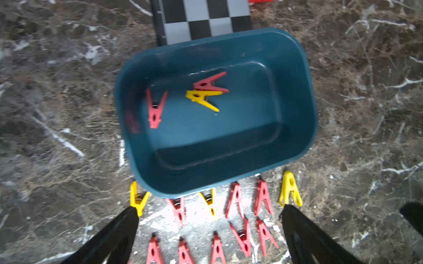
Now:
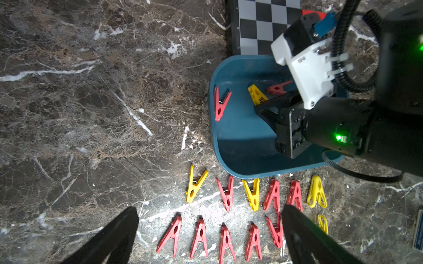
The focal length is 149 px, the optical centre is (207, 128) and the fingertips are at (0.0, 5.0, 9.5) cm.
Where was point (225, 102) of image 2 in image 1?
[162, 105]
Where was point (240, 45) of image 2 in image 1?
[165, 33]
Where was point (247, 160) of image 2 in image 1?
[198, 167]
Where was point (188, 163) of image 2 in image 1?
[130, 180]
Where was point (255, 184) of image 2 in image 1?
[211, 191]
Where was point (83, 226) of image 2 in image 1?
[25, 260]
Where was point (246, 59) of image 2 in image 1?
[157, 53]
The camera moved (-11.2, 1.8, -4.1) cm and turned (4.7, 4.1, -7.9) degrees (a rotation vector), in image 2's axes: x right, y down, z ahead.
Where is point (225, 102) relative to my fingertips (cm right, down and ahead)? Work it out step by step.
In image 1: (162, 105)
Lens distortion: small
With the camera's turn undone = (162, 105) rotated by (-4.7, -4.1, 7.9) degrees = (154, 110)
Parallax in x = 154 - 225 = -71 px
Pixels from centre = 154 - 207 = -53 px
Depth = (focal length * move right - pixels from centre * move ahead) / parallax = (149 * (-11.2) - (-53) * (-4.1)) / (-71) = (-1668.8 - 217.3) / (-71) = -1886.1 / (-71) = 26.6 cm
Right of the camera ~ 3.3 cm
Down from the camera ~ -4.3 cm
From the fingertips = (right, down, depth) - fingertips = (3.3, -4.3, 26.6) - (0.0, 5.0, 9.5) = (3.3, -9.3, 17.1) cm
Between the fingers? no
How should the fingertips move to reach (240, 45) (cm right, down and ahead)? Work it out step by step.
In image 1: (165, 33)
Lens distortion: small
With the camera's turn undone = (165, 33) rotated by (-4.7, -4.1, 7.9) degrees = (168, 42)
Parallax in x = 168 - 240 = -72 px
Pixels from centre = 168 - 207 = -39 px
Depth = (focal length * move right - pixels from centre * move ahead) / parallax = (149 * (-11.2) - (-39) * (-4.1)) / (-72) = (-1668.8 - 159.9) / (-72) = -1828.7 / (-72) = 25.4 cm
Right of the camera ~ 5.5 cm
Down from the camera ~ -13.3 cm
From the fingertips = (right, down, depth) - fingertips = (5.5, -13.3, 25.4) - (0.0, 5.0, 9.5) = (5.5, -18.3, 15.9) cm
Between the fingers? no
